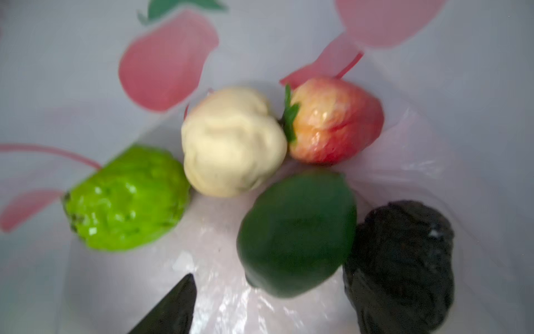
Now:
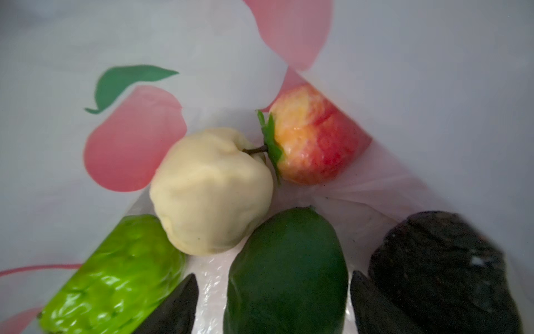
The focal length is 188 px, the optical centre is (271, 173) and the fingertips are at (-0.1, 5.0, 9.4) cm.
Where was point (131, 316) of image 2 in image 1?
[139, 226]
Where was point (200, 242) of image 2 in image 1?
[216, 180]
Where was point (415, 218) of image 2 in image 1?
[394, 202]
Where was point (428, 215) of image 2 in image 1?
[405, 200]
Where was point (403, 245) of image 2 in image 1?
[382, 218]
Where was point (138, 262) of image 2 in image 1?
[156, 182]
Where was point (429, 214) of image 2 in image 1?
[406, 200]
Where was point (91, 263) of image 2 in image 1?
[116, 168]
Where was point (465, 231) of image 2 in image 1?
[431, 212]
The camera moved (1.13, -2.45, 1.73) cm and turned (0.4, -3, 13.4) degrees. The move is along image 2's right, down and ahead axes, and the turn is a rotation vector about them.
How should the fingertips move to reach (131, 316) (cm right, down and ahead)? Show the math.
Match in image 1: (139, 226)
Lens distortion: small, but non-square pixels can throw off triangulation
Depth by eye ≈ 10.1 cm
Right of the camera ≈ -7.5 cm
Down from the camera ≈ 7.2 cm
Offset = (right, down, depth) - fingertips = (-7.5, 7.2, 10.1) - (-0.1, 5.0, 9.4) = (-7.4, 2.2, 0.7) cm
Between the fingers? no
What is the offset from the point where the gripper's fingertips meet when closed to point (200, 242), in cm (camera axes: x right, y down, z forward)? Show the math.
Match in image 1: (216, 180)
Lens distortion: small
With the camera's turn undone = (216, 180) rotated by (-0.4, 3, -13.4) degrees = (230, 192)
Parallax in y = 192 - 242 = -50 px
Pixels from centre = 192 - 173 = 19 px
Depth = (focal length · move down - pixels from centre · move ahead) / parallax = (188 · (-2.45) - 19 · 1.73) / (-50) = (-460.6 - 32.87) / (-50) = -493.47 / (-50) = 9.9 cm
Right of the camera ≈ -3.7 cm
Down from the camera ≈ 3.4 cm
Offset = (right, down, depth) - fingertips = (-3.7, 3.4, 9.9) - (-0.1, 5.0, 9.4) = (-3.6, -1.6, 0.5) cm
Between the fingers? maybe
